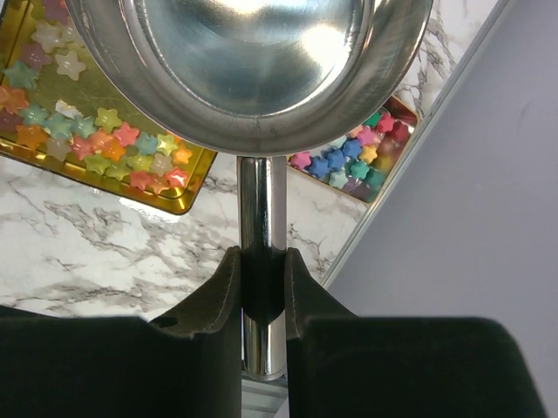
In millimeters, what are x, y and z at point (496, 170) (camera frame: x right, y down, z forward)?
(252, -48, 397)

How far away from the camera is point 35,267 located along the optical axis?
33.1 cm

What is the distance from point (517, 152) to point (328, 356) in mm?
449

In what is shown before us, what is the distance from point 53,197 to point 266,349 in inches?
11.17

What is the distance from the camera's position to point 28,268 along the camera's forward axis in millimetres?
328

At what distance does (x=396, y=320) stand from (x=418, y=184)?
1.565ft

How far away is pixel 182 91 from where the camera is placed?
0.119m

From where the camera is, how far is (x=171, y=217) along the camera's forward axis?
1.196 ft

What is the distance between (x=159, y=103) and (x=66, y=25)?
0.742ft

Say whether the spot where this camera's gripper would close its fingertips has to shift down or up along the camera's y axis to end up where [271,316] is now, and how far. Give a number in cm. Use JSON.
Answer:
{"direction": "down", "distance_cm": 2.1}

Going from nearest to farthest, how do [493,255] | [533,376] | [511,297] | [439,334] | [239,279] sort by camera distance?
[439,334] → [239,279] → [533,376] → [511,297] → [493,255]

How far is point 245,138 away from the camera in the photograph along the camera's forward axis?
4.76 inches

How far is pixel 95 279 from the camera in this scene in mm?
357

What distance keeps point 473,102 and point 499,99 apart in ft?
0.104

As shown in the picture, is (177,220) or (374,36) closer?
(374,36)

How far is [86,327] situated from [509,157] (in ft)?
1.514

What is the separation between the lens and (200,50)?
11.9 centimetres

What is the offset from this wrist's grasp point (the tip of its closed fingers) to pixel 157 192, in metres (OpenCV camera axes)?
(-0.117, -0.037, 0.191)

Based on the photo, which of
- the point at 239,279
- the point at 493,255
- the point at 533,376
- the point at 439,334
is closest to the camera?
the point at 439,334

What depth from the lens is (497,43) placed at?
0.458 meters

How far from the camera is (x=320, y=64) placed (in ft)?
0.409

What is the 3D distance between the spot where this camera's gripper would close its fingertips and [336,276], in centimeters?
38.3

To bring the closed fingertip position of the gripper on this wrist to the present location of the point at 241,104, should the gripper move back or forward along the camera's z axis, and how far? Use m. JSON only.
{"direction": "back", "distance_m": 0.026}

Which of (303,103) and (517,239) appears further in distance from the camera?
(517,239)

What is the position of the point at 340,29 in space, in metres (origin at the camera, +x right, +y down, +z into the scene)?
(0.021, -0.065, 0.122)

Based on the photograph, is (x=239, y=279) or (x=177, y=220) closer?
(x=239, y=279)

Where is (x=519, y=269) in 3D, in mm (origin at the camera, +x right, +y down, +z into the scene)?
(235, 58, 335)
